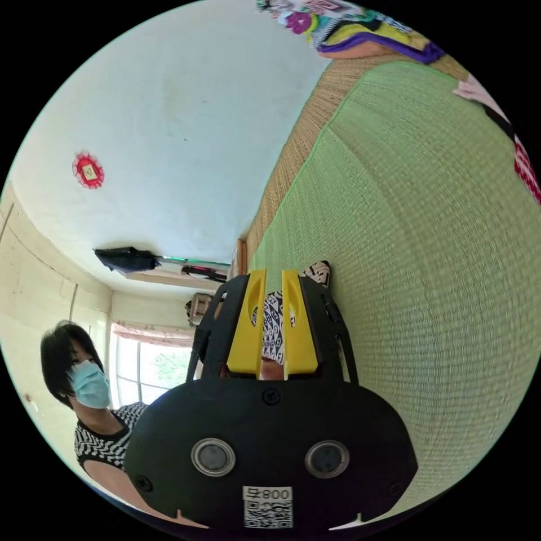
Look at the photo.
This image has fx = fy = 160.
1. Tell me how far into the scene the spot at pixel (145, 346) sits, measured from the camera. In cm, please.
269.6 centimeters
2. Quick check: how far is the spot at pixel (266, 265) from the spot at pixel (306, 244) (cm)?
30.2 centimeters
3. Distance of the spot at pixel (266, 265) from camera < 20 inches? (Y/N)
N
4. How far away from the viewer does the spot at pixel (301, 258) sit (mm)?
372 millimeters
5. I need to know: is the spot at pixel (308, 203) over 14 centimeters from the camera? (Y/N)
Y
